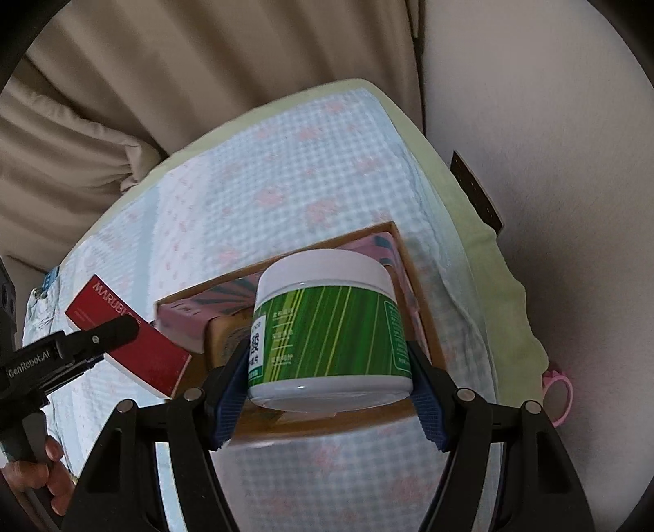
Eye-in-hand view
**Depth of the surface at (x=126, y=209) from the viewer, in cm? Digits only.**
56.1

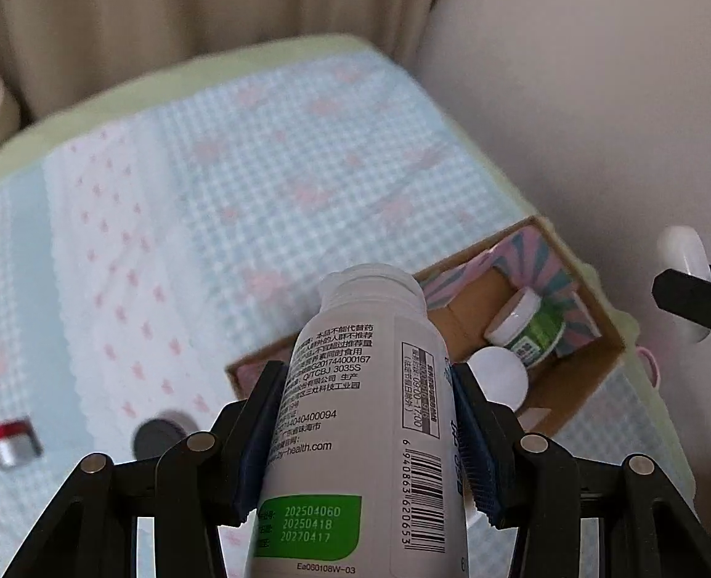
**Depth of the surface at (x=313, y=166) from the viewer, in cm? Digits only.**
48.9

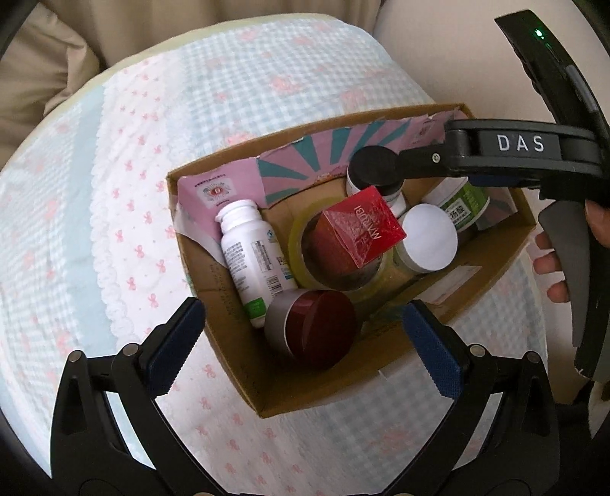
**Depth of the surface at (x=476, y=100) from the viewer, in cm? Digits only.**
37.9

